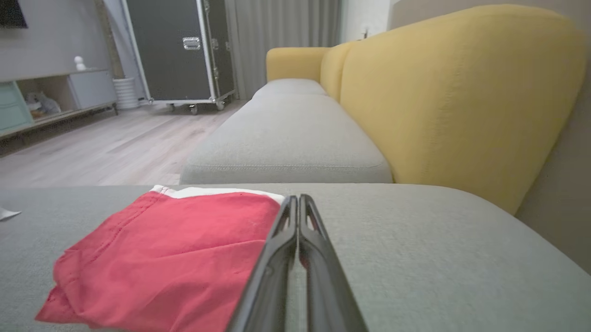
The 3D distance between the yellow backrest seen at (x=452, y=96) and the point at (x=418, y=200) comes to 24.3 centimeters.
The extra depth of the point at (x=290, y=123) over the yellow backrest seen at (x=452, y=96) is 33.5 centimeters.
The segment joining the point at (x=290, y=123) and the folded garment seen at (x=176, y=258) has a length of 67.1 centimeters.
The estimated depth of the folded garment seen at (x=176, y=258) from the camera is 16.2 centimeters.
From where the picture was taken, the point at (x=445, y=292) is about 20.7 centimeters away.
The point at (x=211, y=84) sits 232.6 centimeters from the camera.
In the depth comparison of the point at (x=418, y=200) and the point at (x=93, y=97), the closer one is the point at (x=418, y=200).
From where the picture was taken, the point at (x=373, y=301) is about 19.7 centimeters away.
